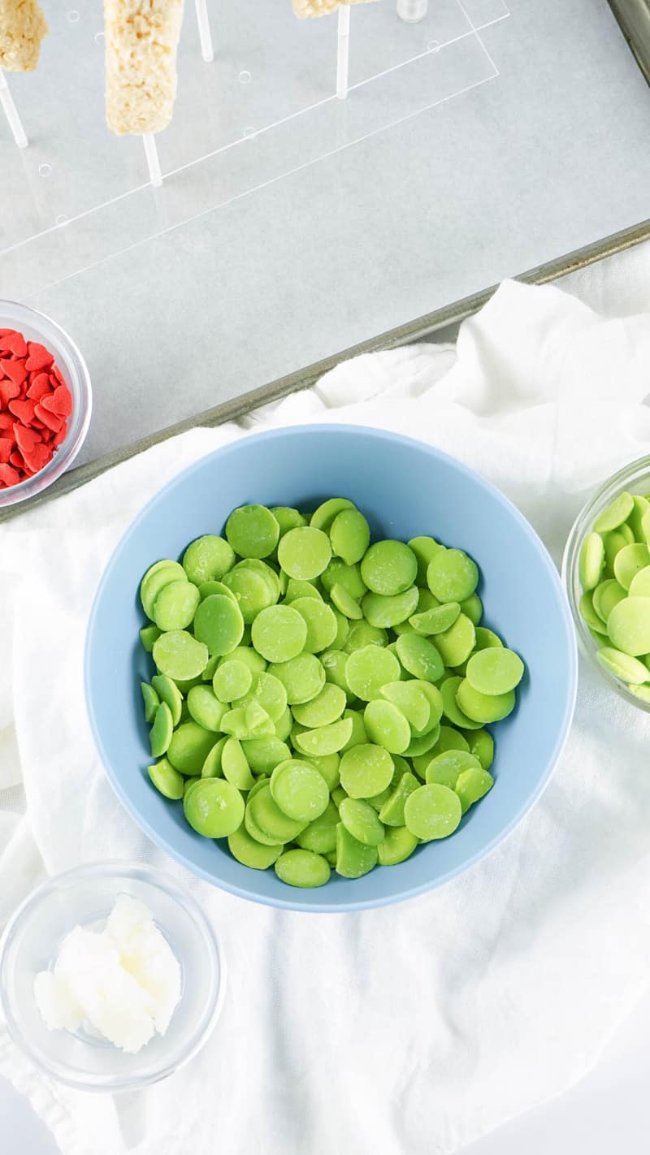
Query: please estimate depth for the blue bowl at (390, 512)
In centimeters, please.
Result: around 64.8 cm
Query: Give me the depth of the surface at (363, 663). In centimeters, please.
Result: around 62.2 cm
Query: The surface at (621, 941): less than 200 cm from camera?
Result: yes
Query: How far off is the surface at (236, 51) from whoever took this picture? In centimeters, please.
Result: around 71.5 cm
Query: From the camera, how far is the surface at (20, 873)? In centimeters, please.
Result: around 67.2 cm
Query: The surface at (363, 663) to the blue bowl at (390, 512), how far? In centimeters, please.
Result: around 6.0 cm
